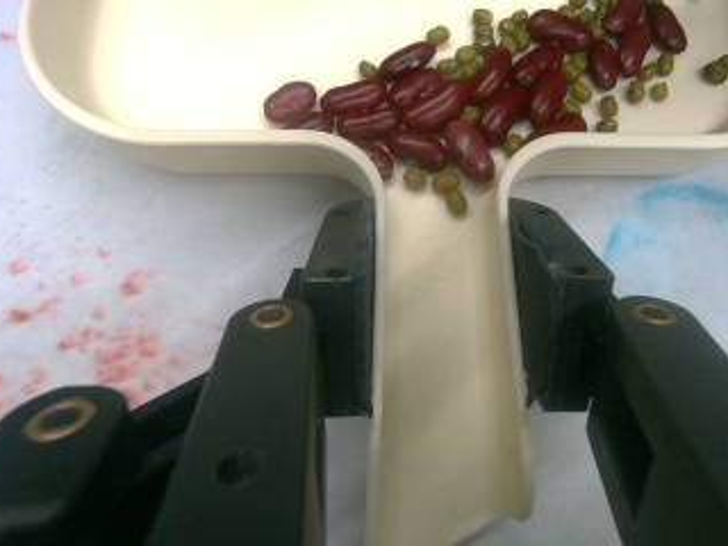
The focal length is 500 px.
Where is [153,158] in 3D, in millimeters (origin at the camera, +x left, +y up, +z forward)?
(40, 22, 99)

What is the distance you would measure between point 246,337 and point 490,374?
0.050m

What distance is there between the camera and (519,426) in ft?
0.285

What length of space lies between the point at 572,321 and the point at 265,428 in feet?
0.147

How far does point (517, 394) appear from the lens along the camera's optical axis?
8.9 cm

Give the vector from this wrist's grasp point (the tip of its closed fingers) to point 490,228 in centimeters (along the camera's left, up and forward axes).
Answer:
(-1.1, 0.5, -0.6)

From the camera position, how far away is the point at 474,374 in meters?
0.095

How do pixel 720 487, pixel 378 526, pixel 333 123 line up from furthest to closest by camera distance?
pixel 333 123 > pixel 378 526 > pixel 720 487

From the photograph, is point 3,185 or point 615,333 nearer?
point 615,333

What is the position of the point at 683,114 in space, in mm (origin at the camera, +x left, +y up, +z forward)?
(-73, 36, 105)

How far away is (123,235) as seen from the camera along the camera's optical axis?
12.1 centimetres

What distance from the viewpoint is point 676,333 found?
61 millimetres

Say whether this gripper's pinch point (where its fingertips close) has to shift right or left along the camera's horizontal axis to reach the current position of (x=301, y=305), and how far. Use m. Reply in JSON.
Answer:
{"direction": "left", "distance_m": 0.024}

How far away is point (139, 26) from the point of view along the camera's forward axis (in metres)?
0.122

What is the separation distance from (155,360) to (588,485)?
0.098 m

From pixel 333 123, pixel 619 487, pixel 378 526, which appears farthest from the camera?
pixel 333 123

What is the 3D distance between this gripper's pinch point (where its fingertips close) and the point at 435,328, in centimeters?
1.8

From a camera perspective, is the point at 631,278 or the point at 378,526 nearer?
the point at 378,526

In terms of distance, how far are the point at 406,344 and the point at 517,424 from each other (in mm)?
26

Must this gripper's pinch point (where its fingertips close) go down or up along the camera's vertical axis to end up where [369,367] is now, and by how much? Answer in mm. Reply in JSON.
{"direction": "down", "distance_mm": 19}

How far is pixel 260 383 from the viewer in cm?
5.6

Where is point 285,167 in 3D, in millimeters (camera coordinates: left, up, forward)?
(16, 21, 102)

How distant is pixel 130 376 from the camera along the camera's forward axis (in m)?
0.113

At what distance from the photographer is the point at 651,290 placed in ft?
0.358

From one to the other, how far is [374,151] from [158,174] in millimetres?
55

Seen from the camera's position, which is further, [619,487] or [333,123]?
[333,123]

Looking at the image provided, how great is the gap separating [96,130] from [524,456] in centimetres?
9.6
